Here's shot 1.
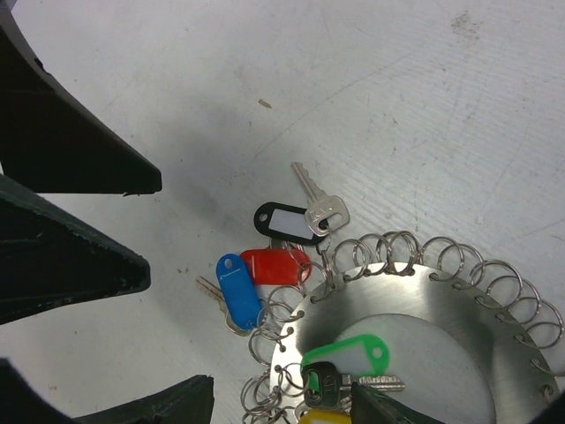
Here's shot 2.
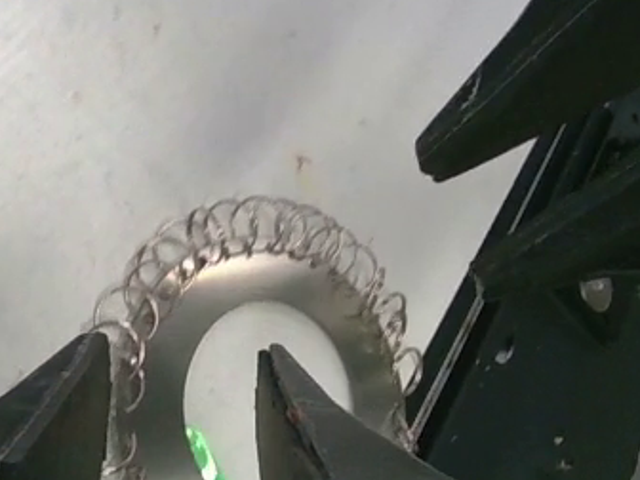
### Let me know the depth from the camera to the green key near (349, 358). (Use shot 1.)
About 18.5 cm.

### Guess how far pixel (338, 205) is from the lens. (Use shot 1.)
About 19.6 cm.

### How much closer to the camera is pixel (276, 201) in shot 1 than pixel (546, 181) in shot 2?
24.2 cm.

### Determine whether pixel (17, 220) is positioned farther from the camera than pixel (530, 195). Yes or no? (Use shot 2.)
No.

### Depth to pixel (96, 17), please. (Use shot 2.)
About 28.5 cm.

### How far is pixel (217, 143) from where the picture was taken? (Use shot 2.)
About 31.0 cm.

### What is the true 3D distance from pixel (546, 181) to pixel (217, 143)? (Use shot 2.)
About 22.4 cm.

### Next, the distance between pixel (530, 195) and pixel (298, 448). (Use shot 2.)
About 37.5 cm.

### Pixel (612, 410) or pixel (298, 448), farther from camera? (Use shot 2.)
Pixel (612, 410).

